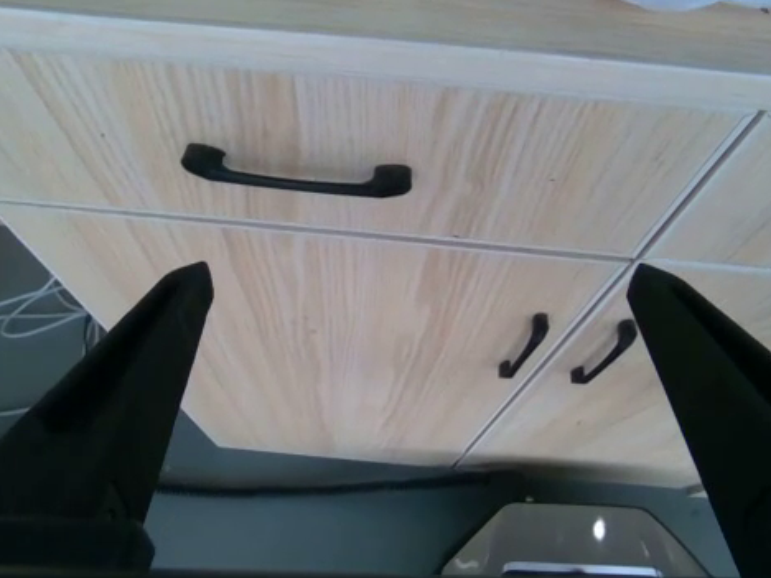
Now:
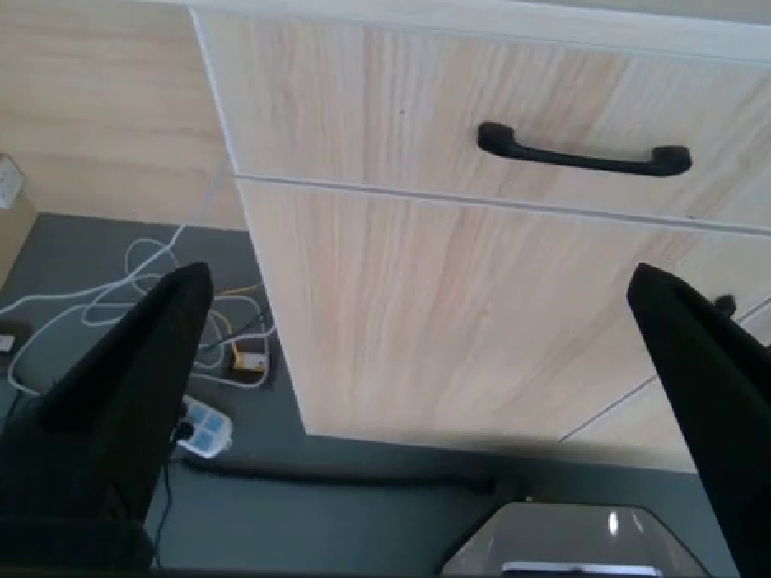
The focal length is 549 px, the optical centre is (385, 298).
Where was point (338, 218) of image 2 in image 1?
[109, 239]
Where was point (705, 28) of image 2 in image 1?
[349, 46]
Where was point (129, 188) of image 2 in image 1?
hidden
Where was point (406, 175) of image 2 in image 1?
[147, 197]
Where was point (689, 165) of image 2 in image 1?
[410, 186]
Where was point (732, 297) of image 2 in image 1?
[546, 315]
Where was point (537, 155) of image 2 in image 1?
[247, 179]
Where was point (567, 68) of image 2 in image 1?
[235, 88]
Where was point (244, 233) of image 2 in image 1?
hidden
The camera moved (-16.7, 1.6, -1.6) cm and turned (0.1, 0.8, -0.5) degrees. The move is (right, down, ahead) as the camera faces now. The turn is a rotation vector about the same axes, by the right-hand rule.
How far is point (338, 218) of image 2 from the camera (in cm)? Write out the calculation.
In image 1: (109, 239)
Lens distortion: small
With the camera's turn undone = (109, 239) rotated by (-0.1, -0.8, 0.5) degrees = (100, 237)
Parallax in x = 100 - 338 = -238 px
Pixels from centre = 100 - 385 = -285 px
Depth = (focal length * move right - pixels from centre * move ahead) / parallax = (549 * (-16.7) - (-285) * (-1.6)) / (-238) = (-9168.3 - 456) / (-238) = -9624.3 / (-238) = 40.4 cm
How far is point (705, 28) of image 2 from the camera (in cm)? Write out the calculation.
In image 1: (349, 46)
Lens distortion: small
With the camera's turn undone = (349, 46) rotated by (-0.1, -0.8, 0.5) degrees = (344, 47)
Parallax in x = 344 - 705 = -361 px
Pixels from centre = 344 - 385 = -41 px
Depth = (focal length * move right - pixels from centre * move ahead) / parallax = (549 * (-16.7) - (-41) * (-1.6)) / (-361) = (-9168.3 - 65.6) / (-361) = -9233.9 / (-361) = 25.6 cm
